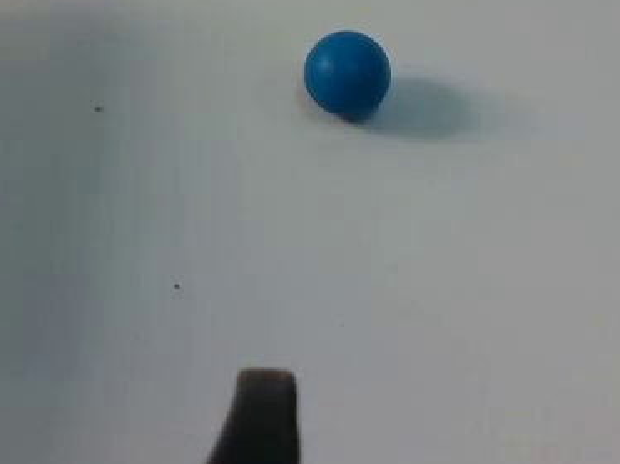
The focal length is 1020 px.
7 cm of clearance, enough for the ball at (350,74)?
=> yes
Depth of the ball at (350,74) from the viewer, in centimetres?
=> Looks like 50.0 cm.
